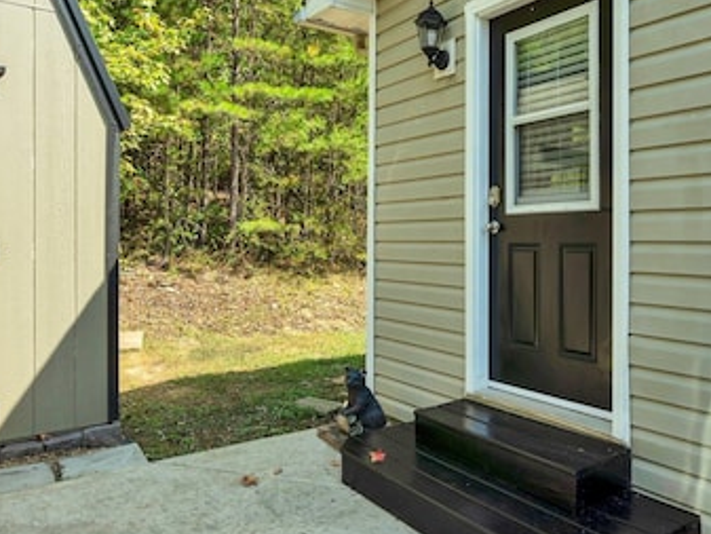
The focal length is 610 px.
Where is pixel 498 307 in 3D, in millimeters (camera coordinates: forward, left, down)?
(3081, -748, 205)

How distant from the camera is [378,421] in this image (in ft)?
10.8

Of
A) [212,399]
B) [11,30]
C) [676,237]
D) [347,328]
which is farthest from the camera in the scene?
[347,328]

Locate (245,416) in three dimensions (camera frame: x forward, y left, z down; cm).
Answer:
(428, 69, 99)

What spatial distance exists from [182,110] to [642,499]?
8.25m

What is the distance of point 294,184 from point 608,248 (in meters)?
8.07

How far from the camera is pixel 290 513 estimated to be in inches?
105

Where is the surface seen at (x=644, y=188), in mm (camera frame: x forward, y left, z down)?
(2220, -1120, -302)

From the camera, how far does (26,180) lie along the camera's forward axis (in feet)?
11.4

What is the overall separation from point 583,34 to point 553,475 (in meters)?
1.88

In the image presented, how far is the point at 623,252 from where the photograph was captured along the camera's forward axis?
2303 millimetres

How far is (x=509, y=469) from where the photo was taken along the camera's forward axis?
2388mm

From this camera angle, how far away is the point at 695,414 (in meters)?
2.05

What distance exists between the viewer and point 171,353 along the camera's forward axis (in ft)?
20.7

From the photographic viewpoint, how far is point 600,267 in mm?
2525

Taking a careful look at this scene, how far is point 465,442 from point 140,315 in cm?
554

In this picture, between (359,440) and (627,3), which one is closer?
(627,3)

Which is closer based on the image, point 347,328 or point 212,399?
point 212,399

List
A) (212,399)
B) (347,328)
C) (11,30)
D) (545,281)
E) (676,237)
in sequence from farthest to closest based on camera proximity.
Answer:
(347,328), (212,399), (11,30), (545,281), (676,237)

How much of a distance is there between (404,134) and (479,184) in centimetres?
78

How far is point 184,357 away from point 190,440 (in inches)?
94.4

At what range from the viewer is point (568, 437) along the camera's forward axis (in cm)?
244

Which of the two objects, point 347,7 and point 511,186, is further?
point 347,7
